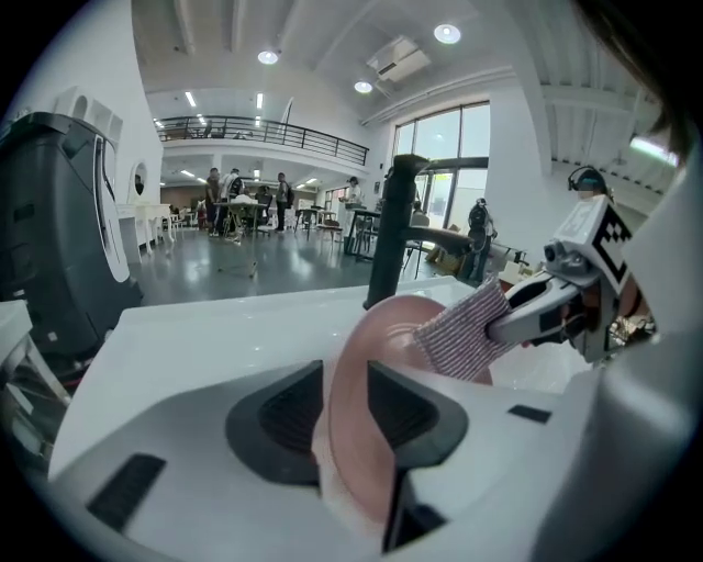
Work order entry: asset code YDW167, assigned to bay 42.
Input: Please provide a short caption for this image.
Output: Two grippers wiping a pink plate
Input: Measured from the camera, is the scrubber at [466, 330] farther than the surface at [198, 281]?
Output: no
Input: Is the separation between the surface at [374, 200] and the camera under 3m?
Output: no
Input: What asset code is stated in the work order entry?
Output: YDW167
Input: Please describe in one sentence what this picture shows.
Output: A gripper with black jaws holds a pink plate above a white surface while a second gripper presses a striped cloth-like item against it, in a large hall with people and tables in the background.
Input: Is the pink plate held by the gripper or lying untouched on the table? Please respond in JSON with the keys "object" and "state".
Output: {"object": "pink plate", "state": "held by the gripper"}
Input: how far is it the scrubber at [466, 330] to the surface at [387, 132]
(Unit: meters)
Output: 6.90m
